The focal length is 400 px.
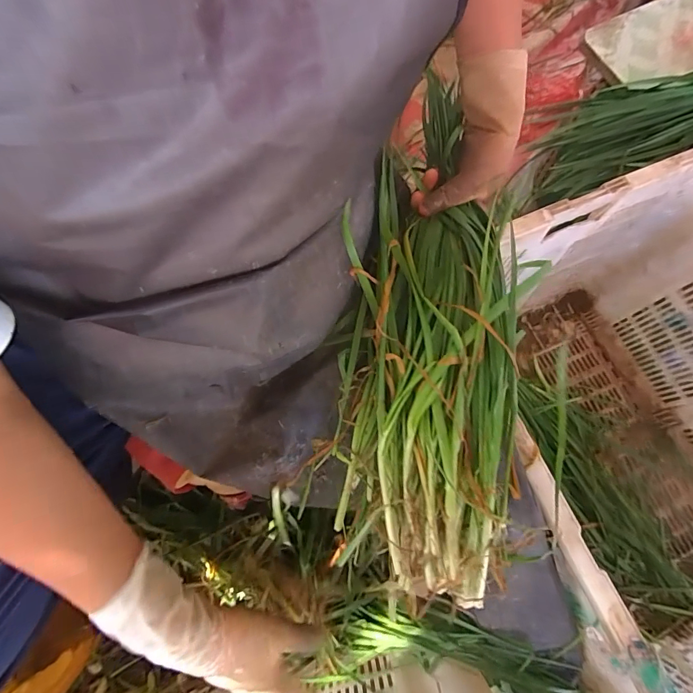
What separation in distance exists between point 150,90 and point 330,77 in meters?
0.086

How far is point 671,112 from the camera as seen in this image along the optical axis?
626mm

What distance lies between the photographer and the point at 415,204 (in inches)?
16.79

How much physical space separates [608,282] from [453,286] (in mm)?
565

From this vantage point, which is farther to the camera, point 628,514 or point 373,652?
point 628,514

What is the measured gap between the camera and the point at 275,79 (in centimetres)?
19.5

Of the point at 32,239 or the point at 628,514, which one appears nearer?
the point at 32,239

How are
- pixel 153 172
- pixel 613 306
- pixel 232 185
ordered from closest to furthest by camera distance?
pixel 153 172
pixel 232 185
pixel 613 306

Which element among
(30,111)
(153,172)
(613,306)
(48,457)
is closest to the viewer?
(30,111)

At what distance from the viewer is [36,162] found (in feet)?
0.548

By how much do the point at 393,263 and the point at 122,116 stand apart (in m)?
0.254

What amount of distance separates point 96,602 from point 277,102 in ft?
1.116

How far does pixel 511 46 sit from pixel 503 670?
688mm

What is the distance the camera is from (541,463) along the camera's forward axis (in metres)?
0.399

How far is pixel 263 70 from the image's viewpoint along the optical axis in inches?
7.50

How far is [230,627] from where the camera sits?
0.320 meters

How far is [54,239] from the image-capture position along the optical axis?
19.9 centimetres

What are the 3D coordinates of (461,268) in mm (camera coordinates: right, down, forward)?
(108, -74, 380)

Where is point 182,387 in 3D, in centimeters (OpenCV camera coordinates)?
(-15.8, 4.0, 39.0)

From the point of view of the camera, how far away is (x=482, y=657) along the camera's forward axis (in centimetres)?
50.9

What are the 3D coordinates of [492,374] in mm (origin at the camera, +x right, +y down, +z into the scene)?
(127, 24, 352)

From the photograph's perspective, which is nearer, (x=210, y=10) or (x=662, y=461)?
(x=210, y=10)

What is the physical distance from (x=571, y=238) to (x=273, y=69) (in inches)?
20.97
